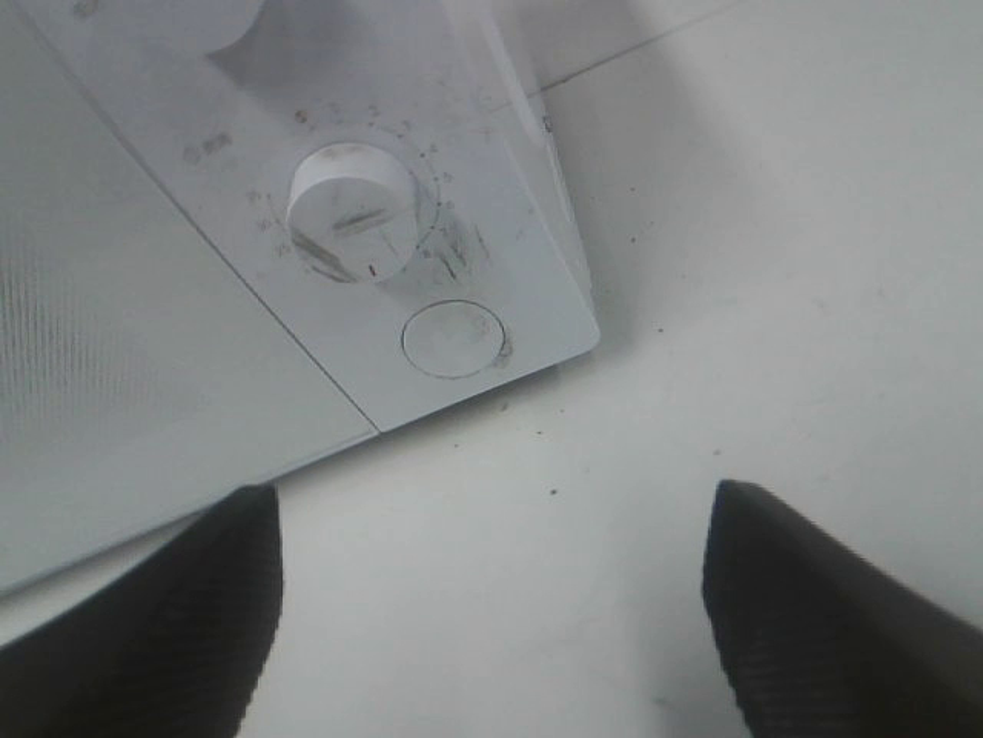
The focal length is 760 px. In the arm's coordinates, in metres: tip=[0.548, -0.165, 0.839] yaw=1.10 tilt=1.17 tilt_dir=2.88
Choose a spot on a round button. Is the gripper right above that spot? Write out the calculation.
Round button: at (449, 340)
Where the gripper would land: (677, 734)
Gap right in the image ≈ -0.048 m
Gap up in the image ≈ 0.123 m
Image right, in the arm's axes = (cos(yaw), sin(yaw)) = (cos(1.10), sin(1.10)) = (0.454, 0.891)
Image up, in the arm's axes = (-sin(yaw), cos(yaw)) = (-0.891, 0.454)
Move = gap right · image right + gap up · image up = -0.048 · (0.454, 0.891) + 0.123 · (-0.891, 0.454) = (-0.131, 0.013) m
Target = tip + move = (0.548, -0.165) + (-0.131, 0.013) = (0.417, -0.152) m
Distance to move = √((-0.131)² + 0.013²) = 0.132 m
Lined up (within 0.02 m)? 0.132 ≥ 0.02, so no
